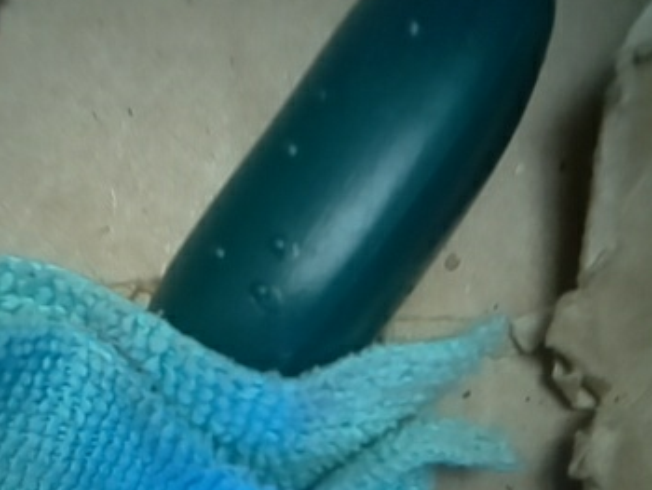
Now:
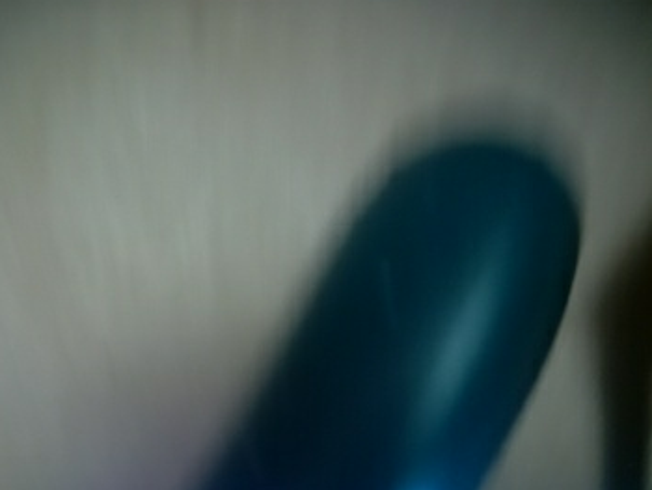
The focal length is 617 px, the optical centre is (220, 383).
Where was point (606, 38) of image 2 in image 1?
out of view
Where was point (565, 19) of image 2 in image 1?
out of view
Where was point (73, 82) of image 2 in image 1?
out of view
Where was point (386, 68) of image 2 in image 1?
out of view
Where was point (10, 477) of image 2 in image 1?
[18, 178]
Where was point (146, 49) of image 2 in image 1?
out of view
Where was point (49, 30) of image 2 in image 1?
out of view
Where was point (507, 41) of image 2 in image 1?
out of view
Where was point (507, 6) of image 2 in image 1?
out of view
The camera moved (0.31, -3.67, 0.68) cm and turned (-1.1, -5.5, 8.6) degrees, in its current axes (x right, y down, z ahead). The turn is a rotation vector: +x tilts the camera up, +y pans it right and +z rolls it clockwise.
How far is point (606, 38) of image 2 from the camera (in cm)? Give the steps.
Same point in image 1: out of view, so can't triangulate
Estimated depth ≈ 7.5 cm
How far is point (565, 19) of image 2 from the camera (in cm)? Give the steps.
Same point in image 1: out of view, so can't triangulate
Estimated depth ≈ 7.5 cm
